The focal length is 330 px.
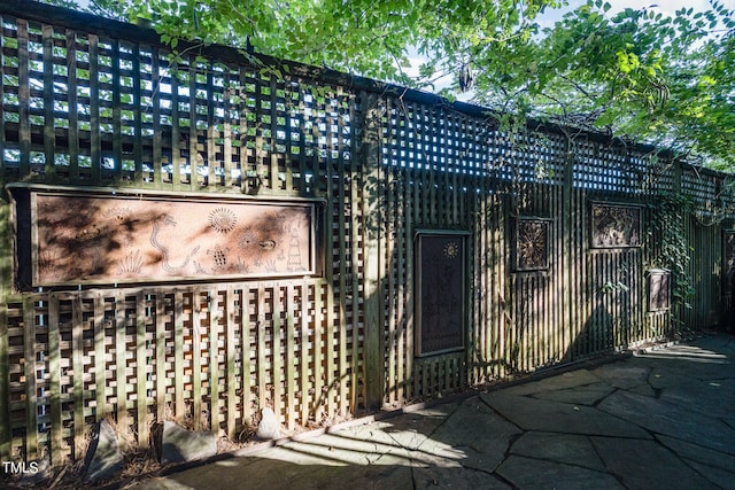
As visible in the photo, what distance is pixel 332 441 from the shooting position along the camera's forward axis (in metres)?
3.92

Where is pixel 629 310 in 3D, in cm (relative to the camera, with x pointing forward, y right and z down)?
(734, 587, 146)

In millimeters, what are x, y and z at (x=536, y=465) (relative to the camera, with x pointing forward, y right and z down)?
(3393, 1751, 2279)

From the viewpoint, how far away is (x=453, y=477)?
10.5 ft

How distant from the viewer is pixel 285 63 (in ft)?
13.3

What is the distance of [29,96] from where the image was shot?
296 centimetres

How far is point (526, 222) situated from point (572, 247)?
1395mm

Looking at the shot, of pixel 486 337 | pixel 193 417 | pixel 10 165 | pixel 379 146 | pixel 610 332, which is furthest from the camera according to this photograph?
pixel 610 332

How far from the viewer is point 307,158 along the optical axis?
4.16m

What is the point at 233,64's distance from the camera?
3.79m

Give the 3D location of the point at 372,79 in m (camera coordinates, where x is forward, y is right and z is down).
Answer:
(4.55, 0.07, -2.29)

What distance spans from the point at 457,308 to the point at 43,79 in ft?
18.1

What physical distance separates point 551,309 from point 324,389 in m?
4.56

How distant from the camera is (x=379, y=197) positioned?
15.1ft

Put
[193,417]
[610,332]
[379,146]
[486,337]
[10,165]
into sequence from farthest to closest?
1. [610,332]
2. [486,337]
3. [379,146]
4. [193,417]
5. [10,165]

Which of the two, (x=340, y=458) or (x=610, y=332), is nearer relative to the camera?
(x=340, y=458)

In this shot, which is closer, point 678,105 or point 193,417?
point 193,417

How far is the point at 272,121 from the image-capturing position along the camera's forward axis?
395 cm

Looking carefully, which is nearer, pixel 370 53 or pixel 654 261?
pixel 370 53

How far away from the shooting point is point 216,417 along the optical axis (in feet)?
12.0

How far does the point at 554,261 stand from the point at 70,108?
7.30 m

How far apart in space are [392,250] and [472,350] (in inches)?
88.0

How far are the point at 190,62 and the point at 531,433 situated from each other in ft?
19.2
